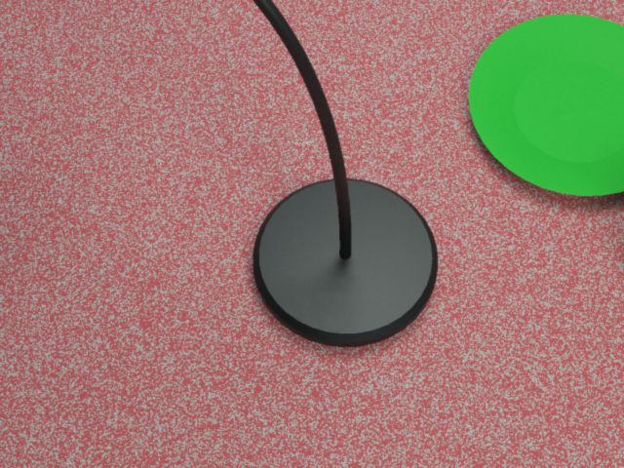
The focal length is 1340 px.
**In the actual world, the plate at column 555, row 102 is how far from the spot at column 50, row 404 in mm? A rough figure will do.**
~460 mm

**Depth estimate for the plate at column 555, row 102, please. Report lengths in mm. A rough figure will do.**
~1075 mm

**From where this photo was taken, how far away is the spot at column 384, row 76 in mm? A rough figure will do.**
~1091 mm

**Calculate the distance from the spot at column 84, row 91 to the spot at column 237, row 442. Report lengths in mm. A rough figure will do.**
~326 mm

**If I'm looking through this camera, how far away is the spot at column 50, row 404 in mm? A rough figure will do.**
~954 mm

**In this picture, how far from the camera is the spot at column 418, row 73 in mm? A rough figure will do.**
~1093 mm

